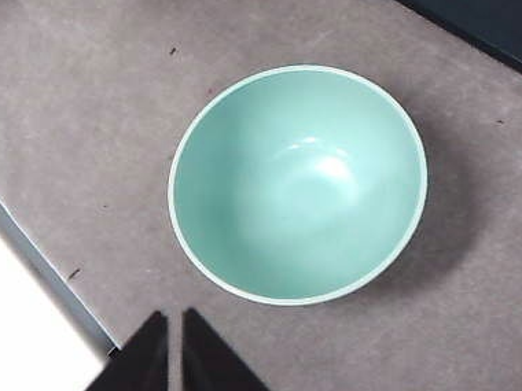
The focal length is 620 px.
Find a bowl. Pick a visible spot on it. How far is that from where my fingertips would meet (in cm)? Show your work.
Where the fingertips would meet: pixel (176, 330), depth: about 12.3 cm
Bowl: pixel (296, 191), depth: about 34.2 cm
Ahead = object depth - fingertip depth = 34.2 - 12.3 = 21.9 cm
Right of the fingertips: about 6.8 cm
Down from the fingertips: about -2.5 cm
Straight-line distance = sqrt(ahead^2 + right^2 + down^2) = sqrt(21.9^2 + 6.8^2 + (-2.5)^2) = 23.1 cm
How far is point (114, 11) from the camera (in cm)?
43.7
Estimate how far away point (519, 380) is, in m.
0.275
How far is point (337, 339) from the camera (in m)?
0.309
